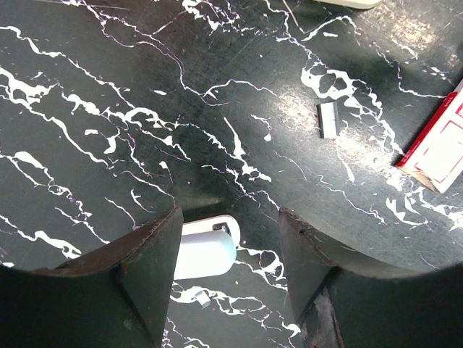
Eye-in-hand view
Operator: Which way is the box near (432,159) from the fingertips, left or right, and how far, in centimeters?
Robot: right 15.6 centimetres
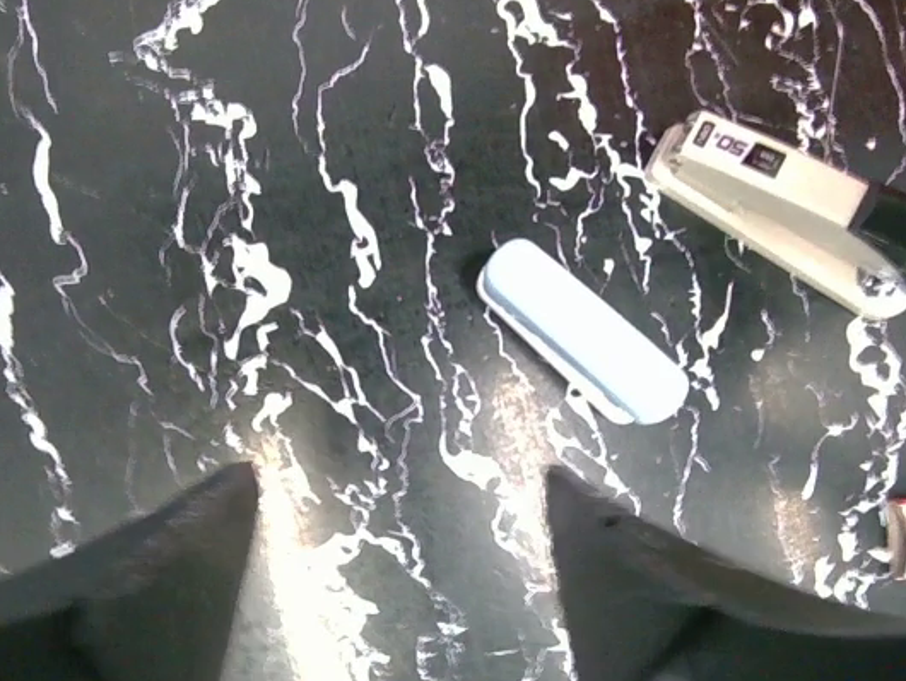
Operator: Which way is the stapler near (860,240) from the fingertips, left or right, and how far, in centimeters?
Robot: right 20.5 centimetres
